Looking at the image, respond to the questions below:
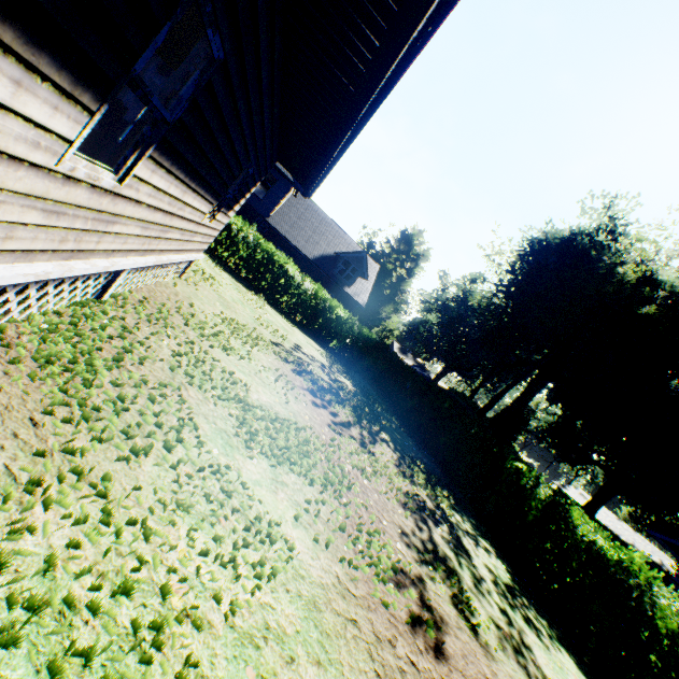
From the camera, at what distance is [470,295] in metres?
69.9

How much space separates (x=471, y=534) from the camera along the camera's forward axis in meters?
8.98

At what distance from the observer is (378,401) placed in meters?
16.4

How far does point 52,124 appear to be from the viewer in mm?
2078

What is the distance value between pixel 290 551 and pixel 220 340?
16.3ft

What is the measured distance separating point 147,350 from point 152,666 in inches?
147

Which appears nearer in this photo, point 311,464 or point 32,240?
point 32,240

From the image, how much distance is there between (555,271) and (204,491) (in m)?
39.8

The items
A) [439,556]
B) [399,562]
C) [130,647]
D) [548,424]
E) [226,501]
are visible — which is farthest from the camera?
[548,424]

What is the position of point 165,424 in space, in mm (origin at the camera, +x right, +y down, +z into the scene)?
(-1964, 957, 3887)

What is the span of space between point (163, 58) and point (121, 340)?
299 inches

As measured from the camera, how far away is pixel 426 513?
301 inches

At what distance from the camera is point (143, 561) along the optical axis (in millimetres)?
2484

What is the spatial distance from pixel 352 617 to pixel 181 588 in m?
1.89

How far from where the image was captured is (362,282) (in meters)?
31.0

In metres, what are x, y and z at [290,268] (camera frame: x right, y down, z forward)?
(-2.61, -3.74, 18.13)

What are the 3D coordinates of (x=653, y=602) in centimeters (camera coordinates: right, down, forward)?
(671, 560, 733)

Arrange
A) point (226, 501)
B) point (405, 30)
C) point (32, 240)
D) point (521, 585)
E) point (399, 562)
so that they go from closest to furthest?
point (405, 30) → point (32, 240) → point (226, 501) → point (399, 562) → point (521, 585)

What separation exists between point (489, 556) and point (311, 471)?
5.90 metres

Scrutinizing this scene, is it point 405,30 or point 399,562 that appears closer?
point 405,30

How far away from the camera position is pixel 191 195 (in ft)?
17.4

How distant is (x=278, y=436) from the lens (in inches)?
223

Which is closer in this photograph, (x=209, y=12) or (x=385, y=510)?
(x=209, y=12)
